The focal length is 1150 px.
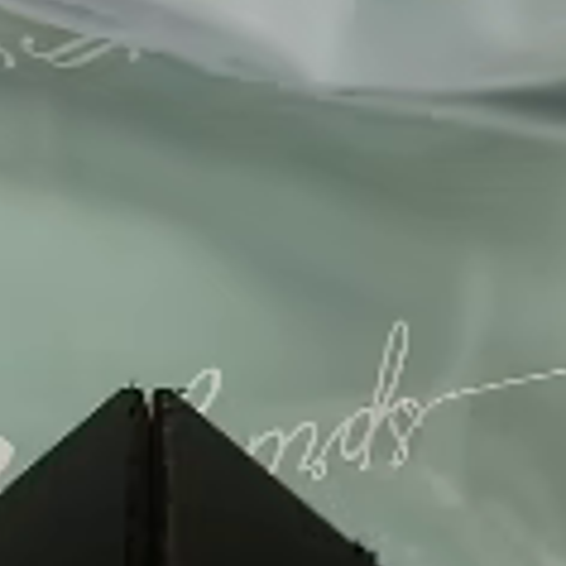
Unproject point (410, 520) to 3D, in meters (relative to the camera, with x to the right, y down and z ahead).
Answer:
(0.038, 0.072, 0.359)

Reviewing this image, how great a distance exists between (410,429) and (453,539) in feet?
0.130

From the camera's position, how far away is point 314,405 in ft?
1.116

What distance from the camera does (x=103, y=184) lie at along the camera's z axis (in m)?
0.305

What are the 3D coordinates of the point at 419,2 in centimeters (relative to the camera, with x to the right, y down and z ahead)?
(4.0, -8.4, 34.7)

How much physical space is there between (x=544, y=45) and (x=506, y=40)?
0.015 metres

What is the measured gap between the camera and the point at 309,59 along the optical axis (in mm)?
331

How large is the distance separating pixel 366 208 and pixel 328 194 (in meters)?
0.014

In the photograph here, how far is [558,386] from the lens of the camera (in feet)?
1.254

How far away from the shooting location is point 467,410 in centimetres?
36.6

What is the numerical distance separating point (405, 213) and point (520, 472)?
94 millimetres

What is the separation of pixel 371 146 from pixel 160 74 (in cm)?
7.0

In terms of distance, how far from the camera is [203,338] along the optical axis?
322mm

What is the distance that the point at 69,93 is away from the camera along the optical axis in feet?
0.978

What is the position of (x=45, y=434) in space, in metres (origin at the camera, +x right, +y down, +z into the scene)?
(-0.063, 0.040, 0.302)

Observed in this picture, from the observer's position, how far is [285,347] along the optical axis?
33.4cm

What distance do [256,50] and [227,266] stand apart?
0.061 meters

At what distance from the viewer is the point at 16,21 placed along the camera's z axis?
0.290 m
